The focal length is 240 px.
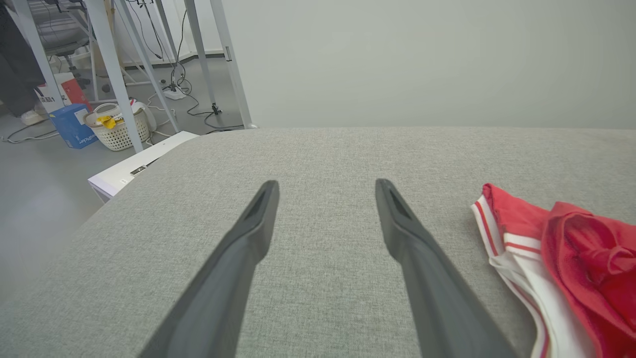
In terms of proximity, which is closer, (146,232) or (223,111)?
(146,232)

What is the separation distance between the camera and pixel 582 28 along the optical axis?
0.412m

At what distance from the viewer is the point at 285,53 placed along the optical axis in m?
0.527

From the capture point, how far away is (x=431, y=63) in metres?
0.482

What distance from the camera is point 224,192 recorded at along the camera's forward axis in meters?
0.278

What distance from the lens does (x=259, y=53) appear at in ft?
1.779

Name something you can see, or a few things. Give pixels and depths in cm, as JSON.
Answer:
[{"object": "garment", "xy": [572, 258], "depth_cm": 14.8}, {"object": "blue box", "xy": [74, 127], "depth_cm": 116.8}, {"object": "white basket", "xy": [117, 127], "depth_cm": 107.7}]

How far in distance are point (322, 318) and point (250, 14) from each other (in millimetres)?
553

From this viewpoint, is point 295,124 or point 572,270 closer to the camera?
point 572,270

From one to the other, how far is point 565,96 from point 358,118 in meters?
0.432

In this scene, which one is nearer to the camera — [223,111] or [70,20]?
[223,111]

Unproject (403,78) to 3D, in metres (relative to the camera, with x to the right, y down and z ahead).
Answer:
(0.182, -0.195, 0.508)

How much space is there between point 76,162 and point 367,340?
61.79 inches

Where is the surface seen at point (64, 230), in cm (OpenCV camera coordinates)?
(-87.2, 20.4, 79.9)

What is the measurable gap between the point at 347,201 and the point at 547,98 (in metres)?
0.548

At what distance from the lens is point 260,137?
388 millimetres

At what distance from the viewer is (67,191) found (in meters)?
0.972

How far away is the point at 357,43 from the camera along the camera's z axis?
481 mm
